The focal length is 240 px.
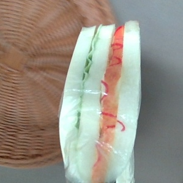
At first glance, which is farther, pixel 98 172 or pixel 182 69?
pixel 182 69

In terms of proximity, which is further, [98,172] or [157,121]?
[157,121]

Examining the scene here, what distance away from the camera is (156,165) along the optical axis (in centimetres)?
36.2

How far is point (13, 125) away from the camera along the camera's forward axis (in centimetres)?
36.9

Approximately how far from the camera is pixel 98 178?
0.12m

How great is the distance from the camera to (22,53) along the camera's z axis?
0.34 metres

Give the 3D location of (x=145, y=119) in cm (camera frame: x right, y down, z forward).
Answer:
(8.0, 4.2, 34.5)

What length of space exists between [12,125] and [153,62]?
0.748 ft

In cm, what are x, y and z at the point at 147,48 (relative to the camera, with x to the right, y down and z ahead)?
(7.6, -5.9, 31.7)

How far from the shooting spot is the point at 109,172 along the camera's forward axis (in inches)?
4.88

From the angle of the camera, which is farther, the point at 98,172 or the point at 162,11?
the point at 162,11

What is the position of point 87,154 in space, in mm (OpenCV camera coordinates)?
(-2, 34, 127)

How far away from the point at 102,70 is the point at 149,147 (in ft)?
0.80

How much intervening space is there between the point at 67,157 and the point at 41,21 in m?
0.23

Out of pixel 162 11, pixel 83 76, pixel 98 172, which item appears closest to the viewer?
pixel 98 172

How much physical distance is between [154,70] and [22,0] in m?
0.20

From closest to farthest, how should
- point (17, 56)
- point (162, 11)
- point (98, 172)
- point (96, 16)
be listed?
1. point (98, 172)
2. point (96, 16)
3. point (162, 11)
4. point (17, 56)

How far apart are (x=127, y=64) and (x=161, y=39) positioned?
185 mm

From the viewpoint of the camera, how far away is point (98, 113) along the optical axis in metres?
0.14

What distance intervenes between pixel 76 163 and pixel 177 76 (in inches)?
9.44

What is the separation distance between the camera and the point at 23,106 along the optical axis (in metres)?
0.36

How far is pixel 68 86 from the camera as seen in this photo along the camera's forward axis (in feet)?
0.49

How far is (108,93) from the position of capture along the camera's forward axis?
0.14m
